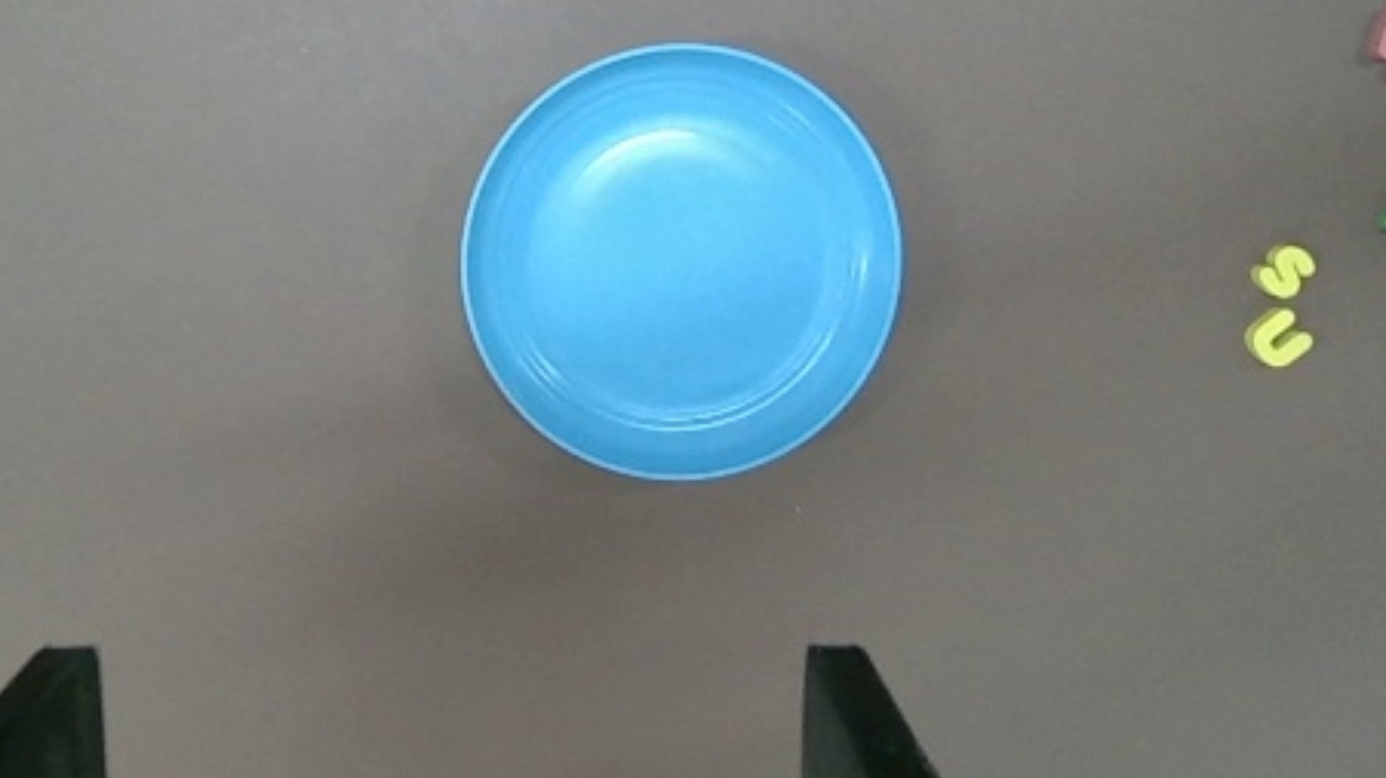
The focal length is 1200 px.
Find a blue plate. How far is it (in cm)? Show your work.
Location: (683, 253)
Opposite edges: (584, 457), (779, 67)
Size in the image = sqrt((779 - 584)^2 + (457 - 67)^2) = 436 px
True size: about 19.6 cm
Distance from the camera = focal length * true size / size in the image = 1200 * 19.6 / 436 = 53.9 cm
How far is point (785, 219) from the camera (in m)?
0.55
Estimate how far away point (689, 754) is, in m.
0.58
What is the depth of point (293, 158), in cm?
55.5
